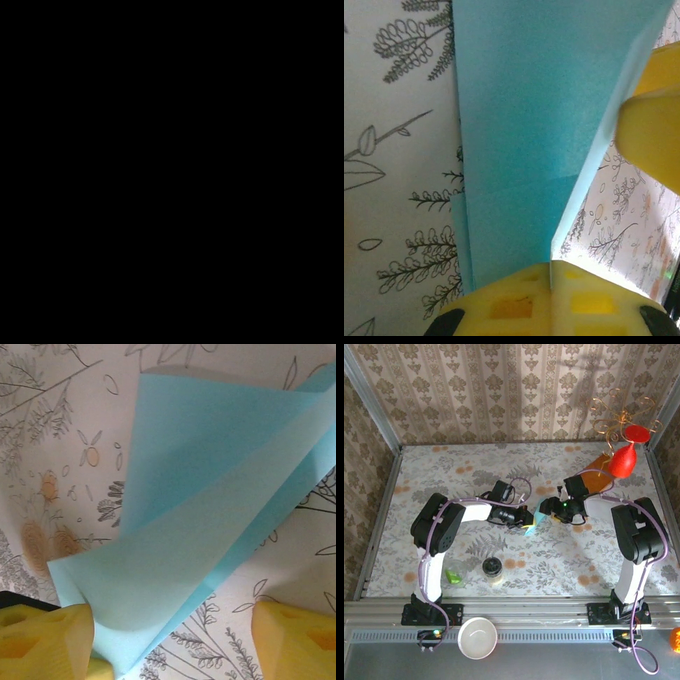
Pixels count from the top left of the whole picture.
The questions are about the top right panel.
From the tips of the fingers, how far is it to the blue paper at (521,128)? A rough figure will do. 5 cm
